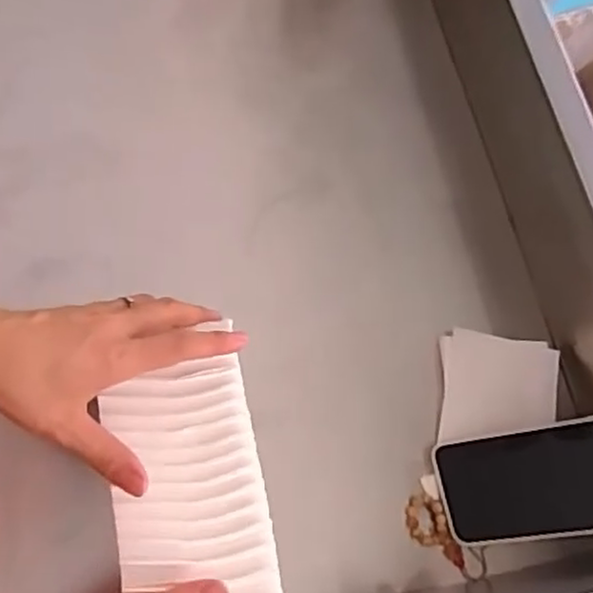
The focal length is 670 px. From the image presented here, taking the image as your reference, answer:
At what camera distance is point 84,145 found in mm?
574

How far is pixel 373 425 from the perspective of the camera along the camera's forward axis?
56.3 cm

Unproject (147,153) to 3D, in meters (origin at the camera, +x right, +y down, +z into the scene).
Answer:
(-0.136, -0.130, 0.583)

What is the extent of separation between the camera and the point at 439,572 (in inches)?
21.19

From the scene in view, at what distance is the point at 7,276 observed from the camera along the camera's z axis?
52.8 cm

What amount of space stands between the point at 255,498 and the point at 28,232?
0.29 metres

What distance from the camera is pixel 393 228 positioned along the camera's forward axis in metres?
0.61

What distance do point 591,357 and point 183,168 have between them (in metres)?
0.37

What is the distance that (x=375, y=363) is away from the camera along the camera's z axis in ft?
1.88

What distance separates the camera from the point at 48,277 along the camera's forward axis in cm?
53.7

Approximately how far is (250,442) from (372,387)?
160 millimetres

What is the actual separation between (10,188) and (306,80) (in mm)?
302

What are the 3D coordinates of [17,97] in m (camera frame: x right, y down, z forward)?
(-0.256, -0.182, 0.570)

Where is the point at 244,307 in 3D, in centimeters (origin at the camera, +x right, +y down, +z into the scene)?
(-4.6, 0.8, 56.7)

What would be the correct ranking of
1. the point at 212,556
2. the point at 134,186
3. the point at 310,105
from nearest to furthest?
the point at 212,556, the point at 134,186, the point at 310,105

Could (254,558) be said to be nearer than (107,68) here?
Yes

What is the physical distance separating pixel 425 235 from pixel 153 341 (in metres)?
0.29

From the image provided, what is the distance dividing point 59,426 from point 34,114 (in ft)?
1.03

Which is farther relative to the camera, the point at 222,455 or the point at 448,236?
the point at 448,236

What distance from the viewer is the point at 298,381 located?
0.56 metres

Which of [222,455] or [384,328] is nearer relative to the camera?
[222,455]

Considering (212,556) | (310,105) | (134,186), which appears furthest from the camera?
(310,105)

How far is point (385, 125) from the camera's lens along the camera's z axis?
649mm
